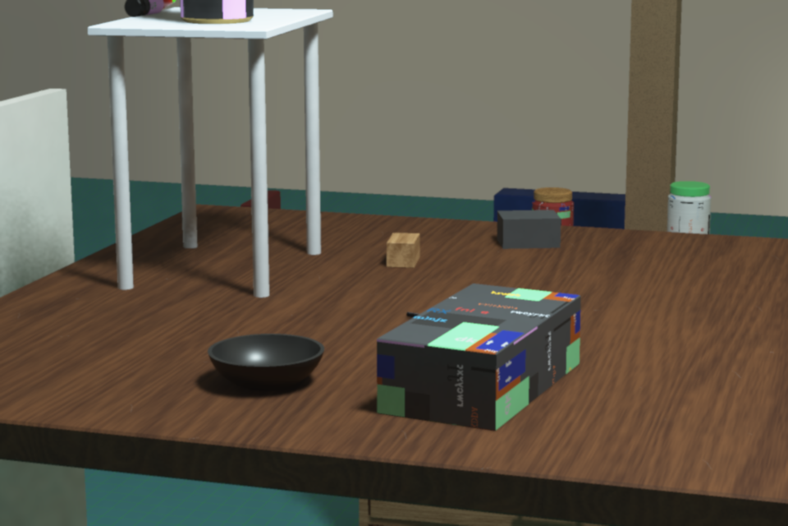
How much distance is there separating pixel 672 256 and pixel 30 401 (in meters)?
0.710

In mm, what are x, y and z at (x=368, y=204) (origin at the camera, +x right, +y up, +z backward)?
(-92, 216, -6079)

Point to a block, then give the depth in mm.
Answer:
[403, 250], 1596 mm

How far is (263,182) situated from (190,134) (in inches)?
8.59

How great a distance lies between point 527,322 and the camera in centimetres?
119.5

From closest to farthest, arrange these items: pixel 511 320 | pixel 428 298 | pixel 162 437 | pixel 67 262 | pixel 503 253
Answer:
pixel 162 437 < pixel 511 320 < pixel 428 298 < pixel 503 253 < pixel 67 262

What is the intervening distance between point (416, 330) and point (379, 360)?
0.036 m

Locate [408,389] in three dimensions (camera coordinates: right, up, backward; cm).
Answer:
(1.0, -8.9, -115.4)

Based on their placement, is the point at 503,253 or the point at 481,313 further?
the point at 503,253

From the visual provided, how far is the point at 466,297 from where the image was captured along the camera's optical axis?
1.267 meters

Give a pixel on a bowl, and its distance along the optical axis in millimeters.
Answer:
[266, 355], 1270 millimeters

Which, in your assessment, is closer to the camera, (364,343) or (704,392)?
(704,392)

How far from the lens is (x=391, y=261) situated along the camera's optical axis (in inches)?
62.99

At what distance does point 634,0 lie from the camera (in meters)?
2.942

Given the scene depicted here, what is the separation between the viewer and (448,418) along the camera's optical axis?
1145mm

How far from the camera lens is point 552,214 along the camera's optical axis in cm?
169.7

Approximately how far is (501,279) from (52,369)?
462 mm

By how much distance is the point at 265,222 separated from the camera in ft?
4.845

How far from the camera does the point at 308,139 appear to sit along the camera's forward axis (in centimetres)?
163.0
